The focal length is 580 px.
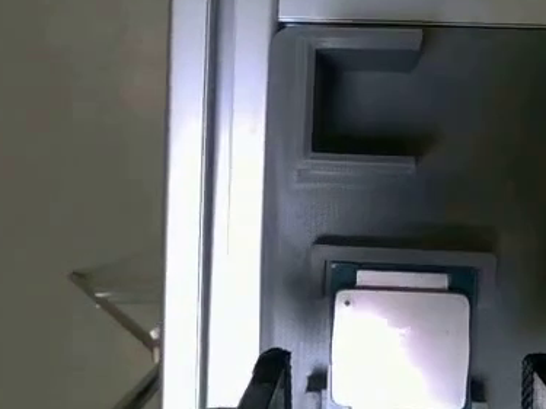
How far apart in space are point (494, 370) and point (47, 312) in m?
1.03

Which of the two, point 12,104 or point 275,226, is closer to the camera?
point 275,226

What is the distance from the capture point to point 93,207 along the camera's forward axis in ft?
3.46

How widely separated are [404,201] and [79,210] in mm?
957

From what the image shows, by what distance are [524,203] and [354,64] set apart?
70 mm

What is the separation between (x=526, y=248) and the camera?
0.18 m

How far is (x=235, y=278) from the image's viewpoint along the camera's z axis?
0.20 meters

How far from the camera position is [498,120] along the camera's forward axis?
6.94 inches

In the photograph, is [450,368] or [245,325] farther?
[245,325]

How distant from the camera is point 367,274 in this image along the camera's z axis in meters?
0.18

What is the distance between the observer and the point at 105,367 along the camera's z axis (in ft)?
3.51

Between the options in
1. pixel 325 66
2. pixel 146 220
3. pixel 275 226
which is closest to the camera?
pixel 325 66

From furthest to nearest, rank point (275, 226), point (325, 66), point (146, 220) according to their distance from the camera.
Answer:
point (146, 220), point (275, 226), point (325, 66)

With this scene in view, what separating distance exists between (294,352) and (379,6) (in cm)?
11.8

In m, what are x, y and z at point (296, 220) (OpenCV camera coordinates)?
(0.008, 0.005, 0.189)

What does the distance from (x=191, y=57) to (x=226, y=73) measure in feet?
0.04

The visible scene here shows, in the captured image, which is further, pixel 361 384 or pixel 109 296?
pixel 109 296

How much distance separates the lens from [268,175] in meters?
0.19

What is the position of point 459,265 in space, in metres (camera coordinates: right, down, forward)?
(0.057, 0.019, 0.173)

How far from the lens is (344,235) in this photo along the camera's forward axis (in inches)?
7.36

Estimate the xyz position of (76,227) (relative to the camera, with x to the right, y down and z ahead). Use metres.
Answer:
(-0.348, 0.041, 1.061)

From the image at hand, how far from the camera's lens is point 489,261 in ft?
0.56

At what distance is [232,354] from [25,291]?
0.99 meters
